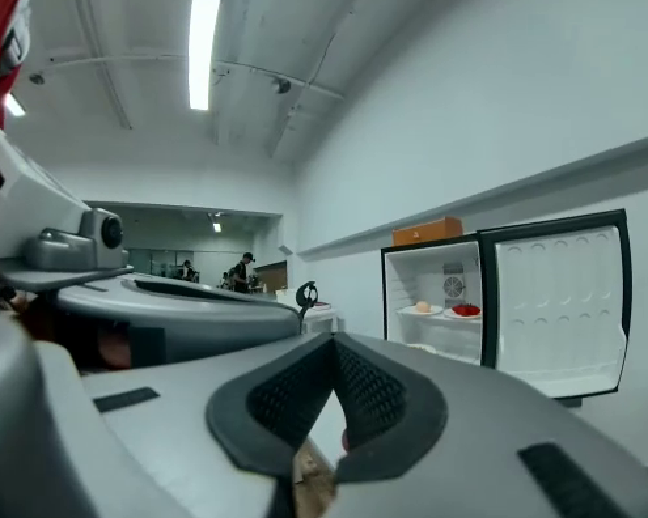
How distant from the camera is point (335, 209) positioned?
2037 millimetres

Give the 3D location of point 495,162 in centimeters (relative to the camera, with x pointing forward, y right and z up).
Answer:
(67.4, 81.0, 44.2)

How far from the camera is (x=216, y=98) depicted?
1.830 m

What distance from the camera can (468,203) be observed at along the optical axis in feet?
2.900

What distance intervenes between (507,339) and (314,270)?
253.1 cm

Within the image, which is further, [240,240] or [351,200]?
[240,240]

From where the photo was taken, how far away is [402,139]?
118.7 centimetres

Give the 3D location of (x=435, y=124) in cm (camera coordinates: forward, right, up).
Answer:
(93.7, 67.6, 81.4)

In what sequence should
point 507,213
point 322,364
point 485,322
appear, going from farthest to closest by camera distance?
point 507,213 > point 485,322 > point 322,364

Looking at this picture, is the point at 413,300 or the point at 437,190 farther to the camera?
the point at 437,190

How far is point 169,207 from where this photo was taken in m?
2.482

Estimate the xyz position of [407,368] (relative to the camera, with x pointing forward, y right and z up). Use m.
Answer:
(0.071, 0.033, -0.045)

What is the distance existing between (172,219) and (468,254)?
20.514ft

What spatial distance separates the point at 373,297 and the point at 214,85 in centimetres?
285.3

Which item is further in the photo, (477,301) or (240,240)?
(240,240)

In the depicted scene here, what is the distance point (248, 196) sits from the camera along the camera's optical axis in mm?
2953

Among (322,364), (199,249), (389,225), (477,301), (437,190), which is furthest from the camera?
(199,249)

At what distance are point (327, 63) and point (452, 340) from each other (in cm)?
246.5

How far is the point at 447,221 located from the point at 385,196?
2.772 ft

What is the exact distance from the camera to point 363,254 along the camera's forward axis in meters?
1.885

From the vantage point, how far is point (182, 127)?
7.945 feet

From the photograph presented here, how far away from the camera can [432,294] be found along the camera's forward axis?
815 mm

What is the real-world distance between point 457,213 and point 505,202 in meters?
0.280
